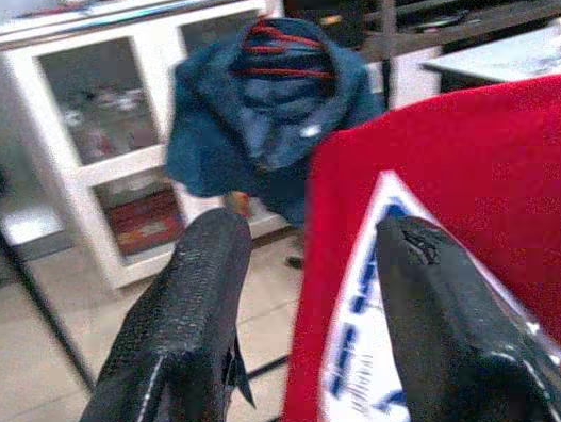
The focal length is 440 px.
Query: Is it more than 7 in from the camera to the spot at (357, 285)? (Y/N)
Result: Y.
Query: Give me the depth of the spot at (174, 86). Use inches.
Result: About 29 in.
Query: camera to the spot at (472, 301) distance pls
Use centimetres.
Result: The camera is 7 cm from the spot at (472, 301).
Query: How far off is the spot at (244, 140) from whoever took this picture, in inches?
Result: The spot at (244, 140) sits about 28 in away.
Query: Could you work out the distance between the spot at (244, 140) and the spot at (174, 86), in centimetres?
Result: Close to 16 cm.
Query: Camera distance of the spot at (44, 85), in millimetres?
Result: The spot at (44, 85) sits about 988 mm away.
